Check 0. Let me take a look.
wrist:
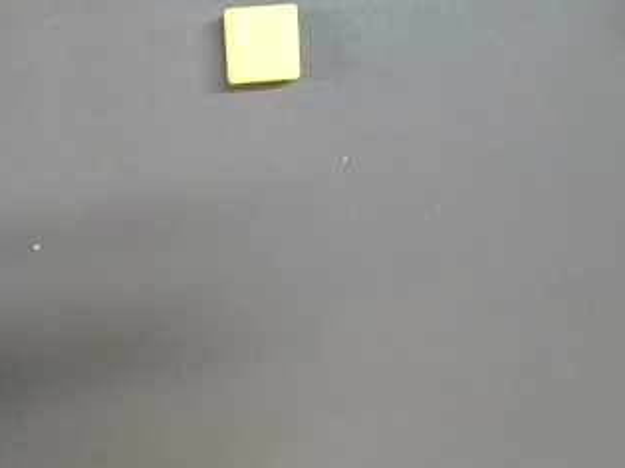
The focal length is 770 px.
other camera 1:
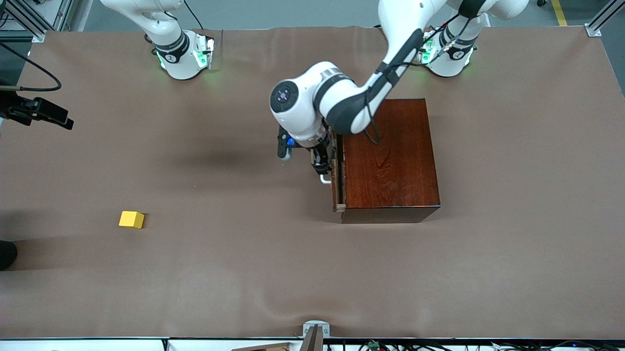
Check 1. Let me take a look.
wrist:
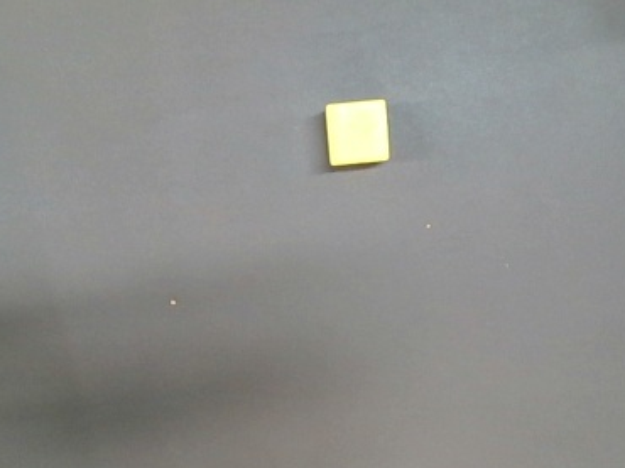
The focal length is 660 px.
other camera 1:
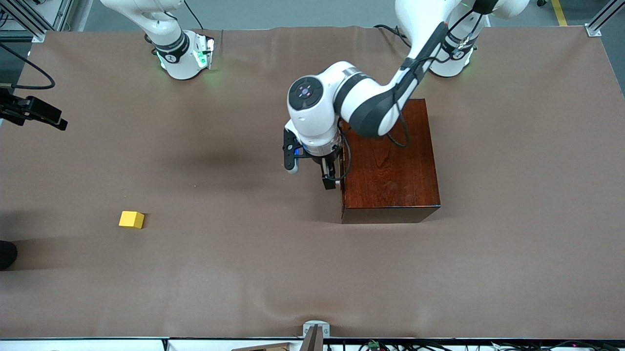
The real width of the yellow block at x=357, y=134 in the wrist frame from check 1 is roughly 0.051 m.
